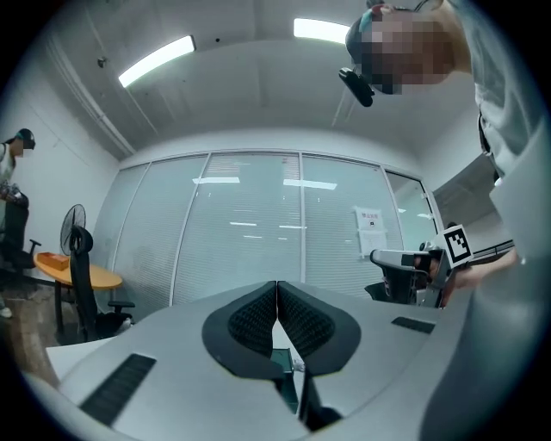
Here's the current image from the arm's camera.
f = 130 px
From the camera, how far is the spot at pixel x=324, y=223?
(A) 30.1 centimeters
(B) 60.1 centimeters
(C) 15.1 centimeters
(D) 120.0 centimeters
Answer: (D) 120.0 centimeters
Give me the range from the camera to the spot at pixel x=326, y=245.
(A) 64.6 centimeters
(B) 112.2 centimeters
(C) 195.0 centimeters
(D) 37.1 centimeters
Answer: (B) 112.2 centimeters
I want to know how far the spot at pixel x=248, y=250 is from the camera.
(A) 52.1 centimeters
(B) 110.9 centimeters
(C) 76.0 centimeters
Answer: (B) 110.9 centimeters
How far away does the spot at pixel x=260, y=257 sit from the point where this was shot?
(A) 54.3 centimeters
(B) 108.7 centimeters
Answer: (B) 108.7 centimeters
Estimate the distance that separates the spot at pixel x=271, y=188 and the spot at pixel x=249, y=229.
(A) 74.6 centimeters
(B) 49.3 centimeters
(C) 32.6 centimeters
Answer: (B) 49.3 centimeters
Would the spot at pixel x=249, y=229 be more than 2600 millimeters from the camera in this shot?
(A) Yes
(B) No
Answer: (B) No
